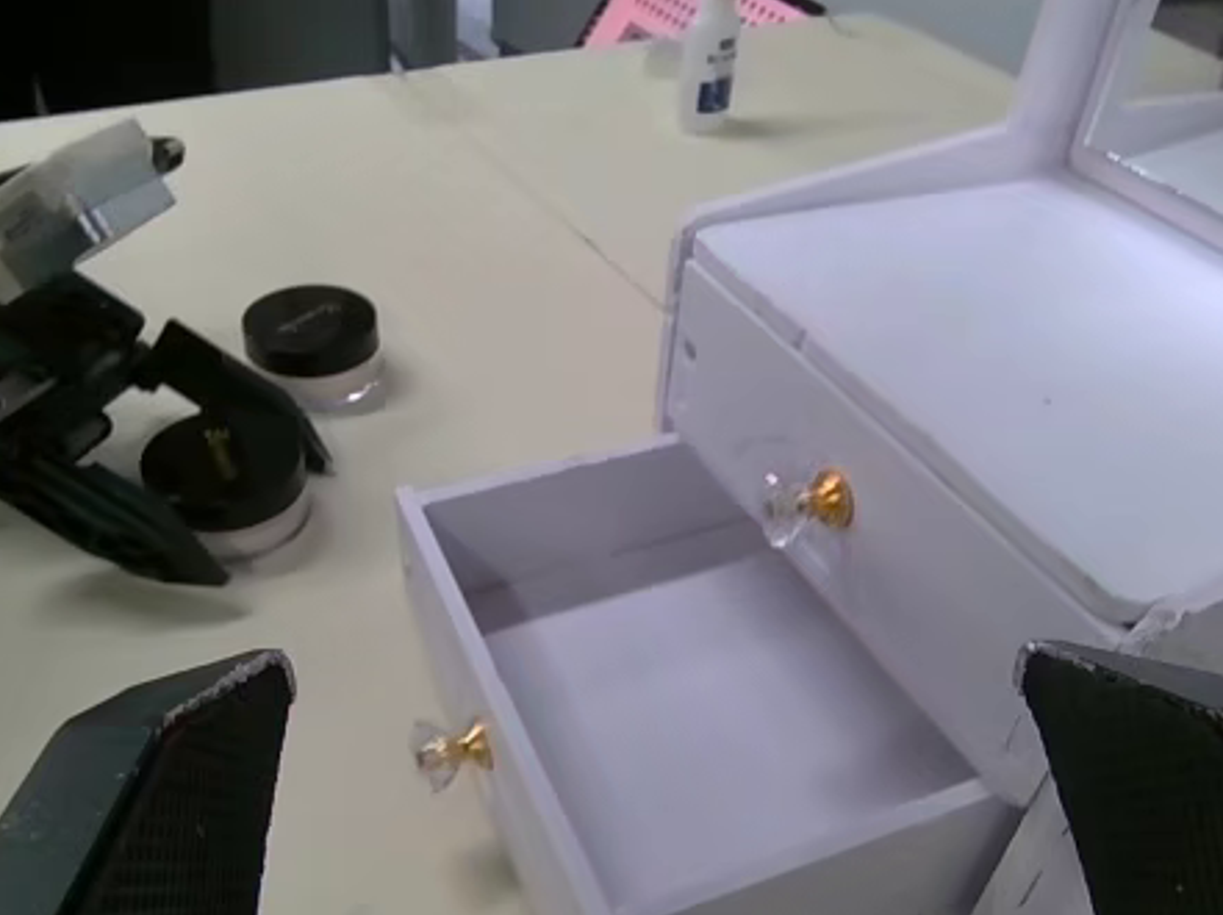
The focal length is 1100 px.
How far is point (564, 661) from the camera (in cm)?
31.8
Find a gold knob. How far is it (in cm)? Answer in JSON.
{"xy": [442, 752], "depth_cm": 25.9}
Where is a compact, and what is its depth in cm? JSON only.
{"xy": [306, 336], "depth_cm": 42.1}
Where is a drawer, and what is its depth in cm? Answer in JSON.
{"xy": [719, 794], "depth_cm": 28.7}
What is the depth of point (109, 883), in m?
0.062
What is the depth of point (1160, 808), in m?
0.082
